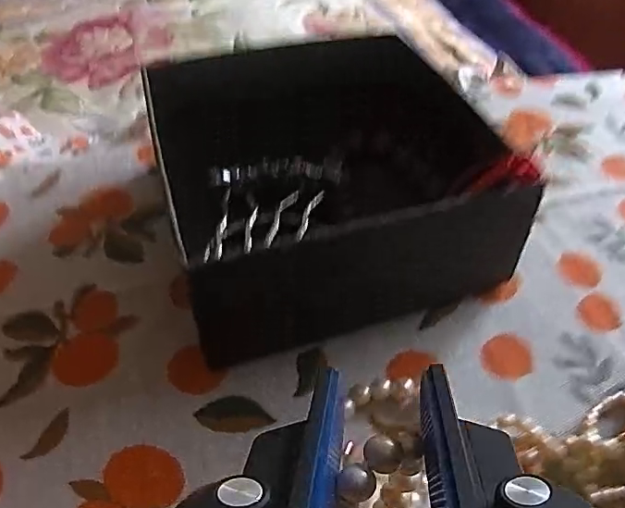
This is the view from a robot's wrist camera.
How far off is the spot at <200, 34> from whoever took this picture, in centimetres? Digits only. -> 100.2
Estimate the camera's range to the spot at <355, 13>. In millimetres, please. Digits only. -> 1082
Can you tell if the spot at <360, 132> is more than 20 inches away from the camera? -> No.
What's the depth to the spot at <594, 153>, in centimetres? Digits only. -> 29.8
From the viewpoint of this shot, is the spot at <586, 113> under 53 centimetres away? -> Yes.
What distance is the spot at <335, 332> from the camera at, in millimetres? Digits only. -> 207
